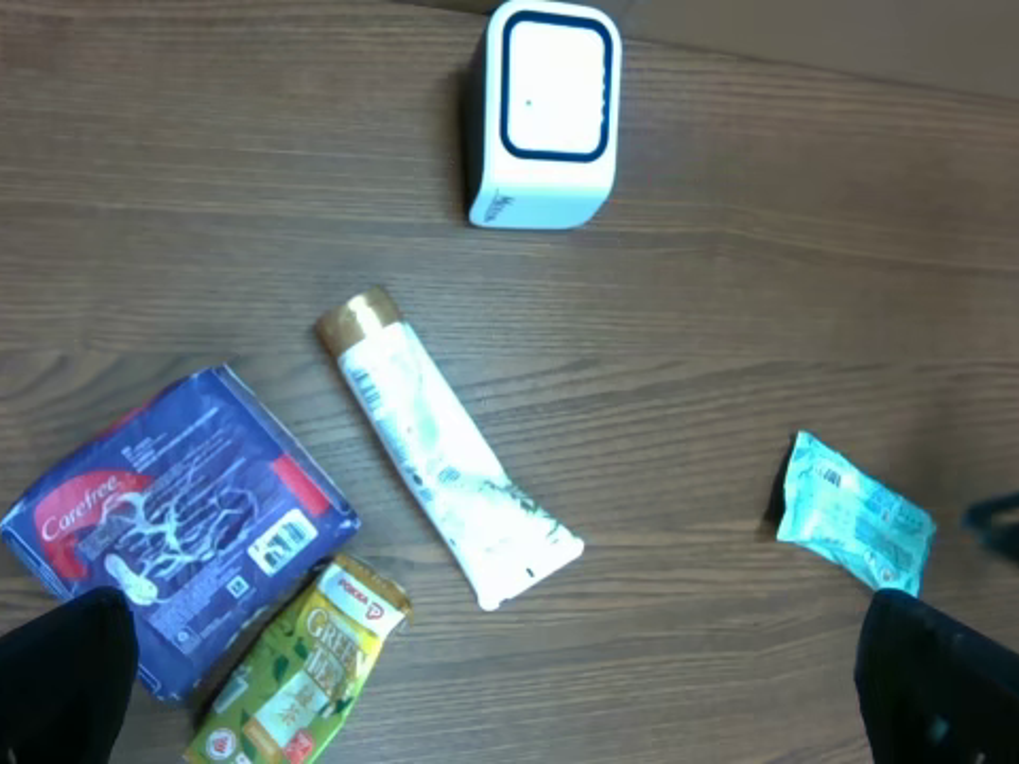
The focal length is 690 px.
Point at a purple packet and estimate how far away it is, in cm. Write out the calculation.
Location: (192, 510)
Endpoints: (97, 435), (263, 608)
Span in the image = sqrt((263 - 97)**2 + (608 - 435)**2) = 240 px
True span ~ 12.1 cm
Distance = focal length * true span / span in the image = 690 * 12.1 / 240 = 34.8 cm
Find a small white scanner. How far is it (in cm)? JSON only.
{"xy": [540, 98], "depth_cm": 42.0}
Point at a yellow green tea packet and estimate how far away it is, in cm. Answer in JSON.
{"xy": [296, 686], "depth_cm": 36.4}
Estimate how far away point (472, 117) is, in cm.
45.5
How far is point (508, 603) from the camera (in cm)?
44.8
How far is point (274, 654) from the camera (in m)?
0.377
